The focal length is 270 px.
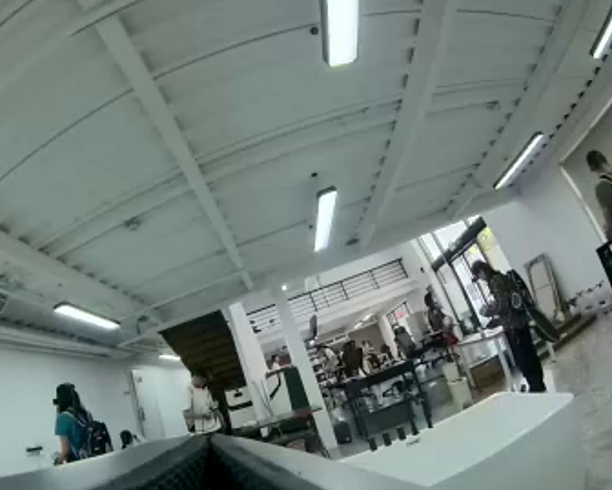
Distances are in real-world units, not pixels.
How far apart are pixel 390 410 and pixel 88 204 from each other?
14.720 ft

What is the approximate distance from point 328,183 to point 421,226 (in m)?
2.591

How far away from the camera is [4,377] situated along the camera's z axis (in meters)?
1.775

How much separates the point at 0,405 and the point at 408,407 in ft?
17.887

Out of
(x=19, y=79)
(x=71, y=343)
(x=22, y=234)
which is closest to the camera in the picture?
(x=19, y=79)

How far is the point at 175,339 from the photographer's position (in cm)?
460.2

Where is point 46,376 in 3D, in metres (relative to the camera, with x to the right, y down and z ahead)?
(-3.622, 1.814, 2.465)

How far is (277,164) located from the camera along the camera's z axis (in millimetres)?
2553

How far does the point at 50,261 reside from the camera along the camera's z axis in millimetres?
1881

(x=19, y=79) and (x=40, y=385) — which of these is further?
(x=40, y=385)

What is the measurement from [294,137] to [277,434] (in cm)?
409.4

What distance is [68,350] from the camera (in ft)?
9.986

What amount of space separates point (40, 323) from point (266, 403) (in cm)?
381.8

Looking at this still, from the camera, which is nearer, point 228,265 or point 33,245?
point 33,245

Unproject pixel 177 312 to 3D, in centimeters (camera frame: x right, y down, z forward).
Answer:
(-207.0, 108.7, 408.7)

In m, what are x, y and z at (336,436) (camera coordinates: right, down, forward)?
(0.608, 2.722, 3.578)

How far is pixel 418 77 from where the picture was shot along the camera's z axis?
219.9 cm

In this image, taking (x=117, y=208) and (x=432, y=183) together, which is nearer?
(x=117, y=208)

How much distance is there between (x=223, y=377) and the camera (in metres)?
4.684

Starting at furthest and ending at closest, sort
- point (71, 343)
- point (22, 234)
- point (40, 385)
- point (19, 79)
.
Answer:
point (71, 343), point (40, 385), point (22, 234), point (19, 79)

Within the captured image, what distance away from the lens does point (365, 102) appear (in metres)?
2.369

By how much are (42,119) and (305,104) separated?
70.98 inches

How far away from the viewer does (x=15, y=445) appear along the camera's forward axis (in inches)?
57.41
